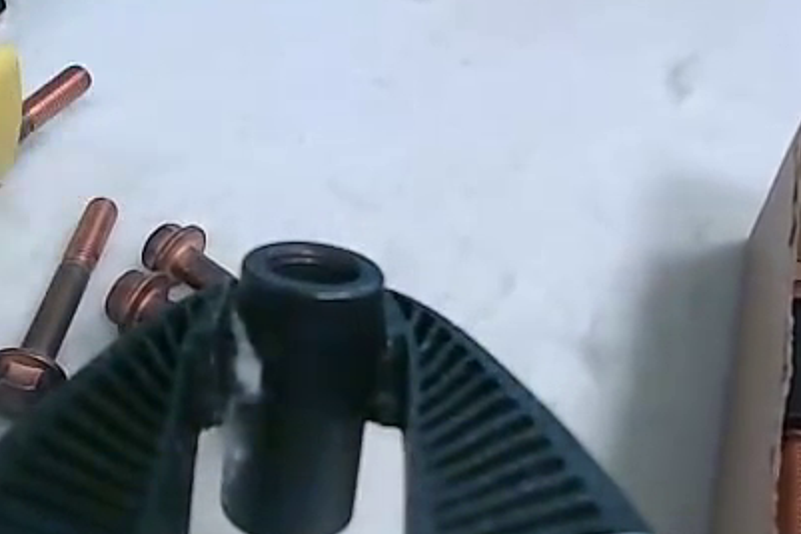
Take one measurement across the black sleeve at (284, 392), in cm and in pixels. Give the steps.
Physical size: about 2.0 cm
Opposite edges: (234, 389), (376, 399)
Size in the image = sqrt((376 - 234)^2 + (399 - 389)^2) = 142 px
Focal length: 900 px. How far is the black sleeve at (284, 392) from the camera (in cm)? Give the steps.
Depth = focal length * physical size / size in the image = 900 * 2.0 / 142 = 12.7 cm
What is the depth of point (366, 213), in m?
0.28
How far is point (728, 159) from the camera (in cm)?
30.0
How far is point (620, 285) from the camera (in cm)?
26.0
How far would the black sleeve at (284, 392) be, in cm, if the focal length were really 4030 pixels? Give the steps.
Depth = focal length * physical size / size in the image = 4030 * 2.0 / 142 = 56.8 cm
